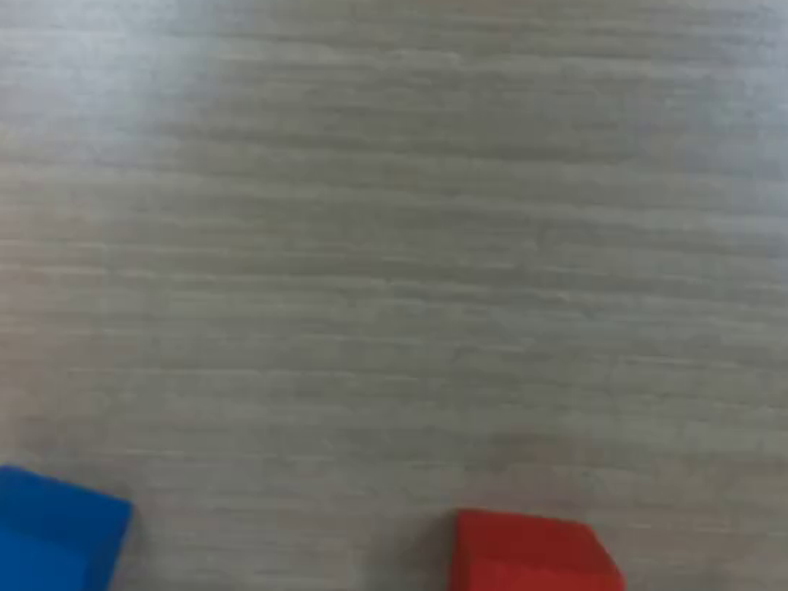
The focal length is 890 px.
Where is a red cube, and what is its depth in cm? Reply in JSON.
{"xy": [534, 584], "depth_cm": 14.4}
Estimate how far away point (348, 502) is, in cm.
17.0
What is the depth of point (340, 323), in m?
0.166
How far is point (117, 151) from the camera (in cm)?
16.2
